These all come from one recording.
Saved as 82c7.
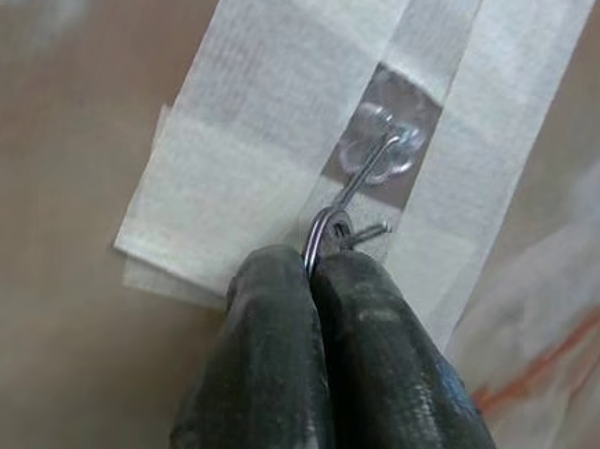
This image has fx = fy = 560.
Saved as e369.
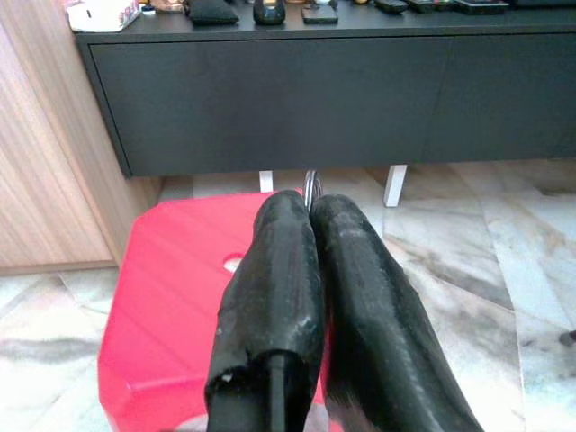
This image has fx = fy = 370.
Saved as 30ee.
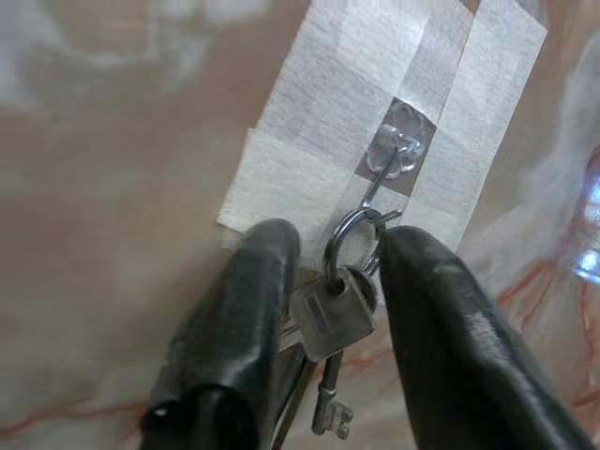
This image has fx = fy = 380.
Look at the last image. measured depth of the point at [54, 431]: 10.3 centimeters
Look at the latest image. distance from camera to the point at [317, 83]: 10.4 centimeters
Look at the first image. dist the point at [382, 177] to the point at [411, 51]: 2.5 centimeters
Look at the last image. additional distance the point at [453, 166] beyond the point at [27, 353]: 4.1 centimeters
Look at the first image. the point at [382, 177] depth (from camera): 11.9 centimeters
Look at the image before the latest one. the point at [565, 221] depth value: 111.3 centimeters
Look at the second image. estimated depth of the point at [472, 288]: 92.5 centimeters
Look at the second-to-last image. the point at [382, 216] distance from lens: 115.6 centimeters
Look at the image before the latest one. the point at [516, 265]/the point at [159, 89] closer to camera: the point at [159, 89]
